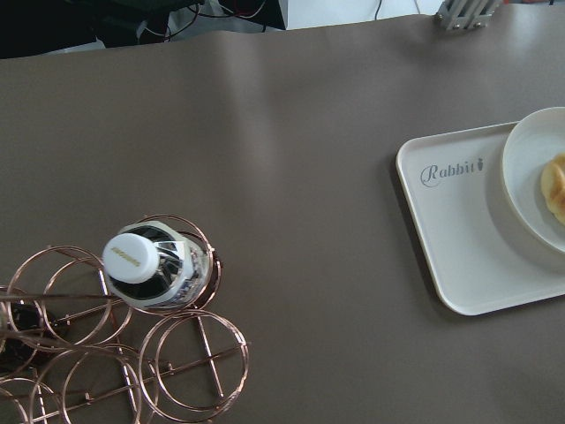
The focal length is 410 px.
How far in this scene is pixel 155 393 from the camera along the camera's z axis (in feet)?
1.395

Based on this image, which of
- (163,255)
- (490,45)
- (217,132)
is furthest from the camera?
(490,45)

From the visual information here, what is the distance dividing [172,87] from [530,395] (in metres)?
0.555

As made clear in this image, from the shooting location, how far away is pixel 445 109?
0.544m

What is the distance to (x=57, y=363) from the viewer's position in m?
0.430

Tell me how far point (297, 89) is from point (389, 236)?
0.737ft

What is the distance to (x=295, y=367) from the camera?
44.2 centimetres

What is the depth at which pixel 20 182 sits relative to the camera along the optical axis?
48.5 centimetres

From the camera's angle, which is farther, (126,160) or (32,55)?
(32,55)

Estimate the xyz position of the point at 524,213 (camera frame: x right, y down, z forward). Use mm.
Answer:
(296, -1, 503)

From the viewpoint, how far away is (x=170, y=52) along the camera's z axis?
547mm

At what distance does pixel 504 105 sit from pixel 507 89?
0.086ft

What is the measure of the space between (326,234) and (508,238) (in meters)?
0.221

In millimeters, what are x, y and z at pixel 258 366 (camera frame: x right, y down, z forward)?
(-27, 163, 440)

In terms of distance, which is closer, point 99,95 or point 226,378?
point 226,378

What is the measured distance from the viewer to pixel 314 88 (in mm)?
543

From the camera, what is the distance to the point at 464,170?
1.701 feet

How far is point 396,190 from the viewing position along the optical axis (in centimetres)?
50.7

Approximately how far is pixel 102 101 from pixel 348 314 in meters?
0.401

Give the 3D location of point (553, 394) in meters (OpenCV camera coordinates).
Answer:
(0.296, 0.198, 0.447)

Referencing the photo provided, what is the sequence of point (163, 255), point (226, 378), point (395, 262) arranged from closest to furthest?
point (163, 255) → point (226, 378) → point (395, 262)

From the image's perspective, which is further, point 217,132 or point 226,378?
point 217,132

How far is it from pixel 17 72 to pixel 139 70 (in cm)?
15.5
